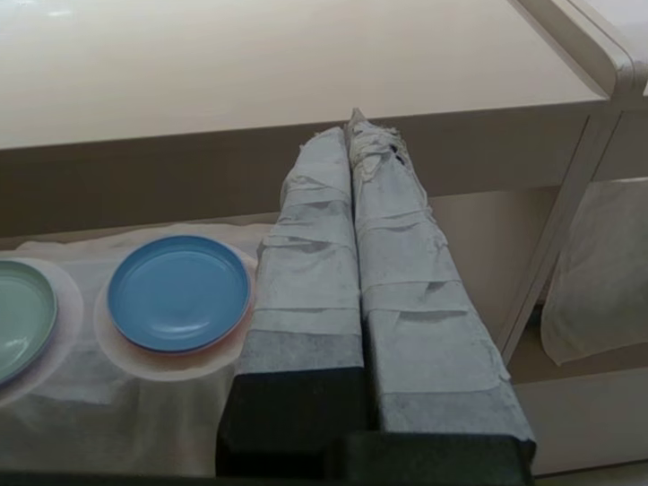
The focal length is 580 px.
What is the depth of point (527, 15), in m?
0.573
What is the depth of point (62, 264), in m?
0.870
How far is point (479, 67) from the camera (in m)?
0.499
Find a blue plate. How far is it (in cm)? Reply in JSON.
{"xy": [180, 282], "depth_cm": 83.5}
